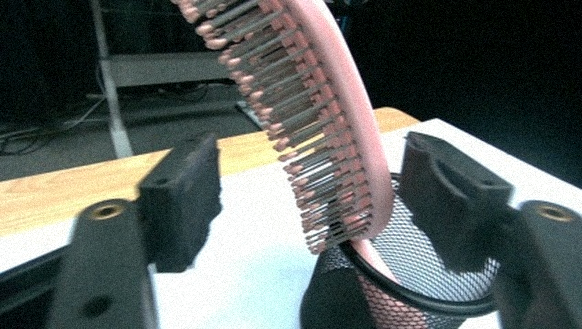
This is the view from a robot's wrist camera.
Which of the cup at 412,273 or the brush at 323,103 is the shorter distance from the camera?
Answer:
the brush
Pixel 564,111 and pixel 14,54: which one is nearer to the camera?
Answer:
pixel 564,111
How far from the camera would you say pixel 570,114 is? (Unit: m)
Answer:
0.869 meters
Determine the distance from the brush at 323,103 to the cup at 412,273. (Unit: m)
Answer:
0.159 meters
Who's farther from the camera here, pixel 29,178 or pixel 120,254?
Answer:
pixel 29,178
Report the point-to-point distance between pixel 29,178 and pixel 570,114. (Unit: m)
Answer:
1.234 meters
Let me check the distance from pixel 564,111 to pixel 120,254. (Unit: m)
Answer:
1.190 meters
